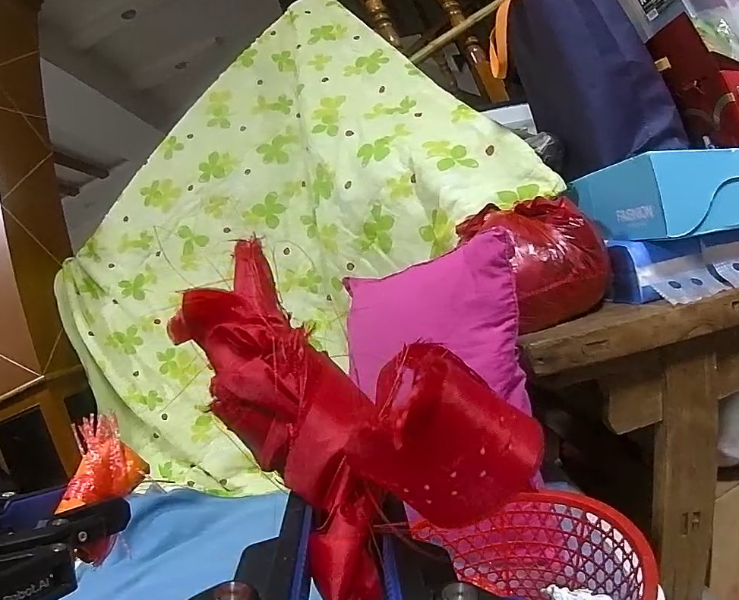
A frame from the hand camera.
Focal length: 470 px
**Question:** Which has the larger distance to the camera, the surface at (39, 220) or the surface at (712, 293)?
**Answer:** The farther one is the surface at (39, 220).

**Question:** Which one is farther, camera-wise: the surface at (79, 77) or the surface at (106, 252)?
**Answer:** The surface at (79, 77), it's more distant.

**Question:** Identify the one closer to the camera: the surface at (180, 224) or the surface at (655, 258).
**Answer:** The nearer one is the surface at (655, 258).

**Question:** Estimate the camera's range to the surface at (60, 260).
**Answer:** Somewhere near 4.6 ft.

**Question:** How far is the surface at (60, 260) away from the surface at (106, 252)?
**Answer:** It's about 0.8 ft.

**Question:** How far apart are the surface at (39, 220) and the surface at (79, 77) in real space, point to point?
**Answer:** They're about 5.9 ft apart.

